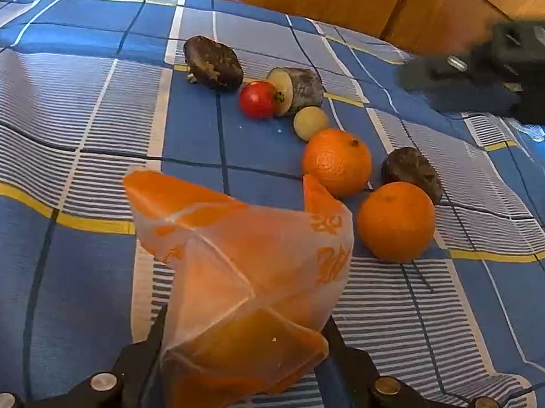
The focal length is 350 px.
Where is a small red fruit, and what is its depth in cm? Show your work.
Pixel: (258, 96)
Edge pixels: (239, 99), (274, 99)
Apparent size = 274 − 239 = 35 px
Physical size ≈ 2.3 cm
Distance = focal length × physical size ÷ apparent size = 350 × 2.3 ÷ 35 = 23.0 cm
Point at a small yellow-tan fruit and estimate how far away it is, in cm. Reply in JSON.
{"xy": [311, 119], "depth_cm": 21.3}
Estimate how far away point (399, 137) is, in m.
0.270
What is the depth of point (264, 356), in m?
0.082
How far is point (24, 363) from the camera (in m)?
0.086
